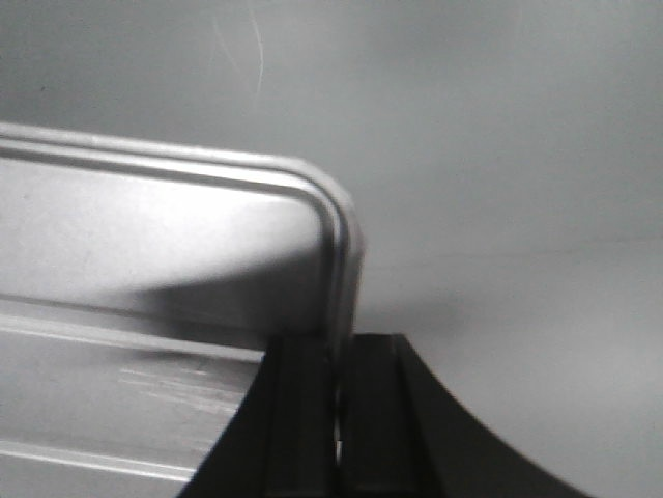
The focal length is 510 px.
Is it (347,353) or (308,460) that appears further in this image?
(347,353)

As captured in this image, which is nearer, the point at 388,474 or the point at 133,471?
the point at 388,474

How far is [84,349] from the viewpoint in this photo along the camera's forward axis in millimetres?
131

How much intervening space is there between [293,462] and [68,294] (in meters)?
0.083

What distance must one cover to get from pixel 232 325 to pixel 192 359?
0.045ft

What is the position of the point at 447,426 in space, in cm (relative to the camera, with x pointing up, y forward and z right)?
(-3.0, 7.9, 1.8)

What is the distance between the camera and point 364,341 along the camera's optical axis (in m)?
0.108

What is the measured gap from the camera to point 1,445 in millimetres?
139

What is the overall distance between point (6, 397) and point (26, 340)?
1.9cm

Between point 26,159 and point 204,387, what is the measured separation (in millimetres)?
69

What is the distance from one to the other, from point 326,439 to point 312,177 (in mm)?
57

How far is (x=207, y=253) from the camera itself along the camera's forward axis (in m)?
0.124

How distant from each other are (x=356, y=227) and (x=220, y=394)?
0.188ft

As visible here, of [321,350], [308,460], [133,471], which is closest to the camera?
[308,460]

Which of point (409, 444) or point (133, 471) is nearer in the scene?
point (409, 444)

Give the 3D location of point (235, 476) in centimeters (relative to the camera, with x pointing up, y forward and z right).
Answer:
(-3.3, 7.0, -1.3)

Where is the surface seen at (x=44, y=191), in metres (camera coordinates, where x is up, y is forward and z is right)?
(0.010, 0.123, -0.068)

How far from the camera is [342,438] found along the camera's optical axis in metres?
0.084

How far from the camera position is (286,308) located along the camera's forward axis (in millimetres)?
125

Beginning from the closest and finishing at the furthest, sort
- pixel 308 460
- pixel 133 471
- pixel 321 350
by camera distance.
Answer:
pixel 308 460
pixel 321 350
pixel 133 471

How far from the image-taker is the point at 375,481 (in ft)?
0.244

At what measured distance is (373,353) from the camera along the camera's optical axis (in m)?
0.104

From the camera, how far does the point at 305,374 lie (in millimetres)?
97
